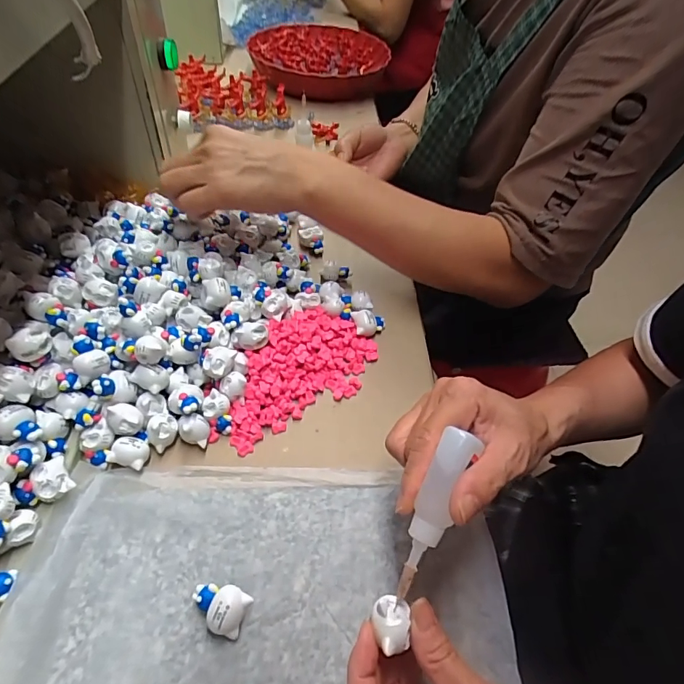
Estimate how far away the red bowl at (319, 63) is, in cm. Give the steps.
Endpoints: (246, 46), (390, 61)
Real size ≈ 25.0 cm
Size in pixels = √((390 − 246)² + (61 − 46)²) = 145 px
Focal length ≈ 440 px
Depth = focal length × real size / size in pixels = 440 × 25.0 / 145 = 75.9 cm
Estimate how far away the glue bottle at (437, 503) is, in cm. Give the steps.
Endpoints: (466, 432), (396, 603)
Real size ≈ 9.8 cm
Size in pixels = √((466 − 396)² + (603 − 432)²) = 185 px
Depth = focal length × real size / size in pixels = 440 × 9.8 / 185 = 23.3 cm
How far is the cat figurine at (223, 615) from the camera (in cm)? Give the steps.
Endpoints: (192, 595), (244, 618)
Real size ≈ 3.5 cm
Size in pixels = √((244 − 192)² + (618 − 595)²) = 57 px
Depth = focal length × real size / size in pixels = 440 × 3.5 / 57 = 27.0 cm
